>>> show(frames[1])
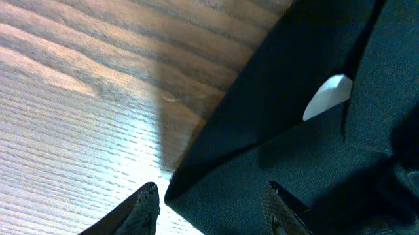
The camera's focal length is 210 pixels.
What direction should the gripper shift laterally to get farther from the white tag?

left

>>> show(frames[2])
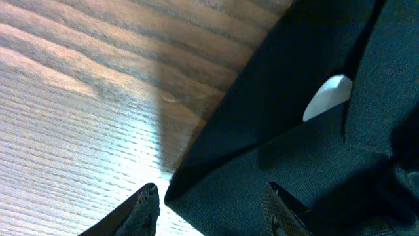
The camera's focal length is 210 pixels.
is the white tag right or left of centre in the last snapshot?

right

